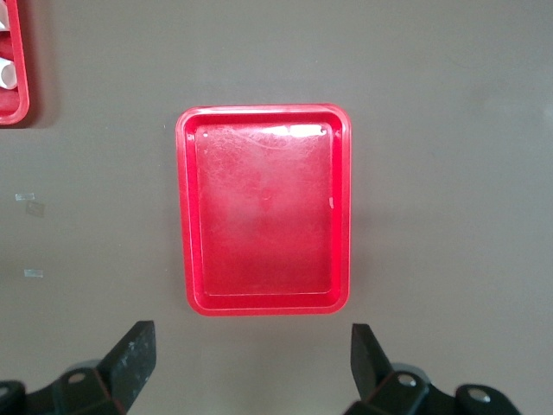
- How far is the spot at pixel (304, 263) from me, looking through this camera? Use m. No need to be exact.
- 0.56 m from the camera.
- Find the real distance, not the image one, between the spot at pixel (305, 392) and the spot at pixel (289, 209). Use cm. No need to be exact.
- About 34 cm.
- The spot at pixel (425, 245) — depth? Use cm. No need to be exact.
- Somewhere near 56 cm.
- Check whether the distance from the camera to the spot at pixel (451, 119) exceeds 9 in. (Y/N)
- Y.
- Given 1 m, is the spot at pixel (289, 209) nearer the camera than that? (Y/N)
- Y.
